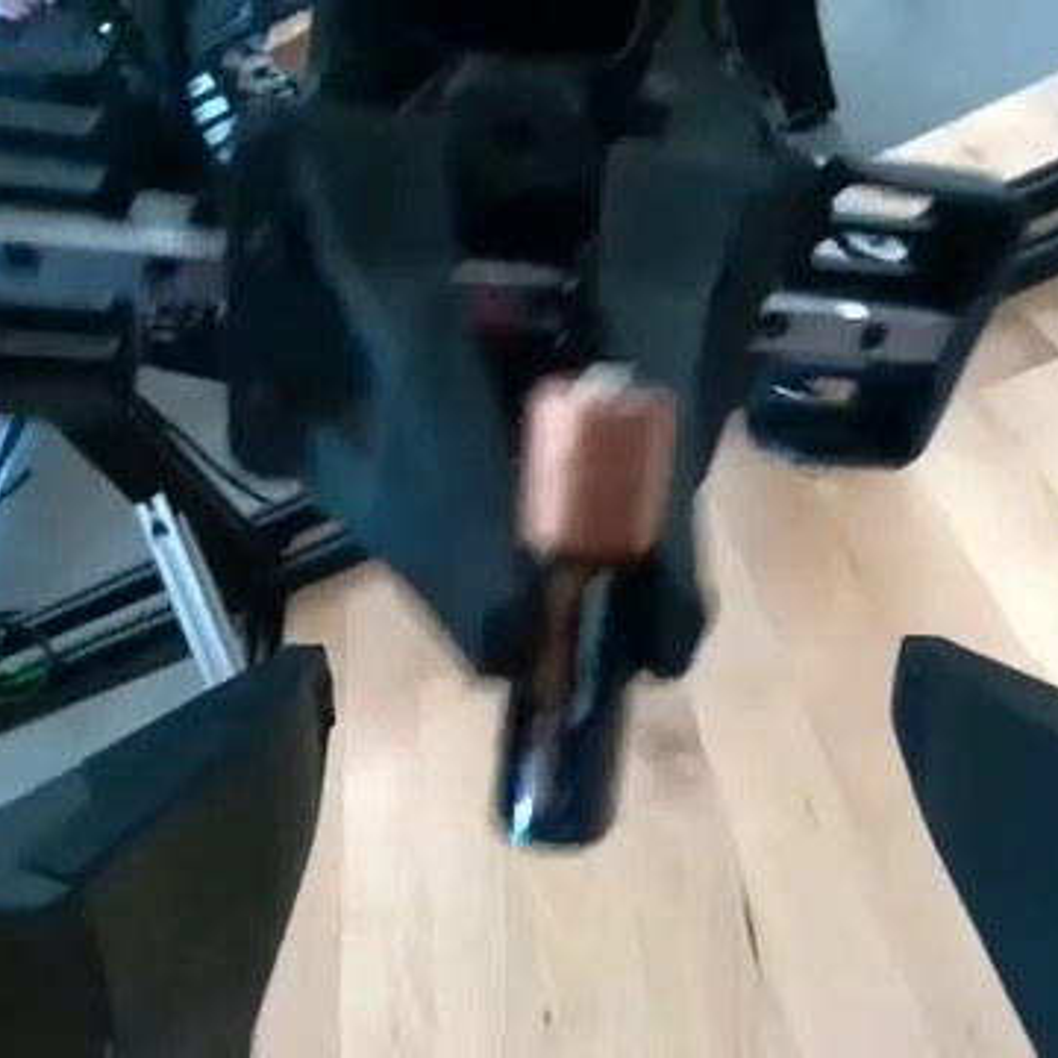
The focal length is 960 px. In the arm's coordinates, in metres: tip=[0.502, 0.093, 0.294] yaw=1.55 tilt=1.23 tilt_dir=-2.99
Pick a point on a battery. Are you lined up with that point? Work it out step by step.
Battery: at (586, 589)
Spot straight below the gripper: (620, 690)
Gap right in the image ~ 0.003 m
Gap up in the image ~ -0.002 m
Image right, in the arm's axes = (cos(yaw), sin(yaw)) = (cos(1.55), sin(1.55)) = (0.021, 1.000)
Image up, in the arm's axes = (-sin(yaw), cos(yaw)) = (-1.000, 0.021)
Move = gap right * image right + gap up * image up = 0.003 * (0.021, 1.000) + (-0.002) * (-1.000, 0.021) = (0.002, 0.003) m
Target = tip + move = (0.502, 0.093) + (0.002, 0.003) = (0.504, 0.096) m
Distance to move = sqrt(0.002**2 + 0.003**2) = 0.004 m
Lined up (within 0.02 m)? 0.004 < 0.02, so yes
